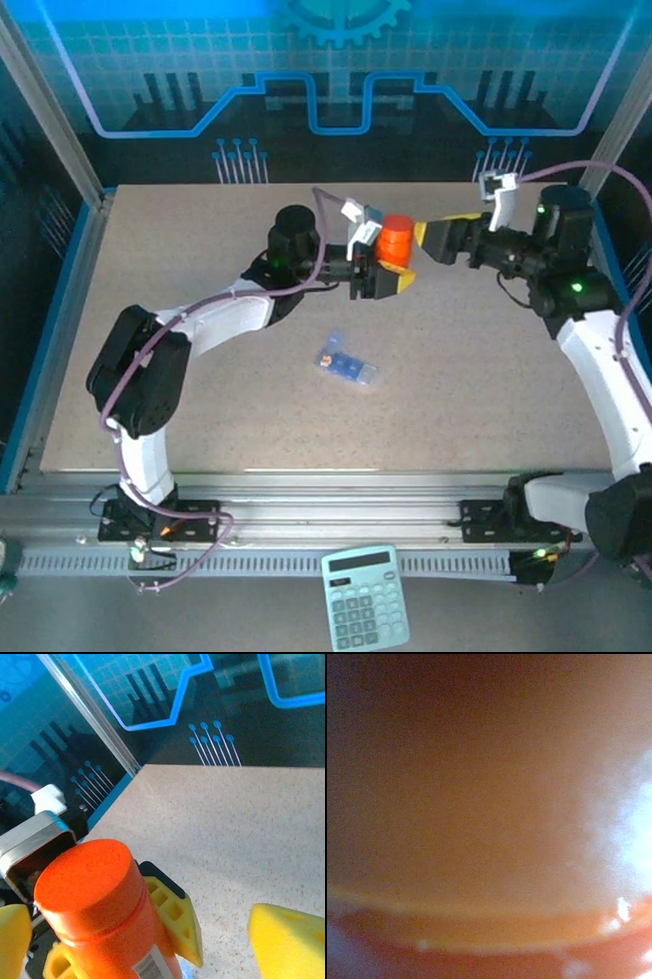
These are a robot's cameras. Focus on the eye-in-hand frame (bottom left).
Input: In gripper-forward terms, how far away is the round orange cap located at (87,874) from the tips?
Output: 2.9 centimeters.
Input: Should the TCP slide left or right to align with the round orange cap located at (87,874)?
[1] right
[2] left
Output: [2]
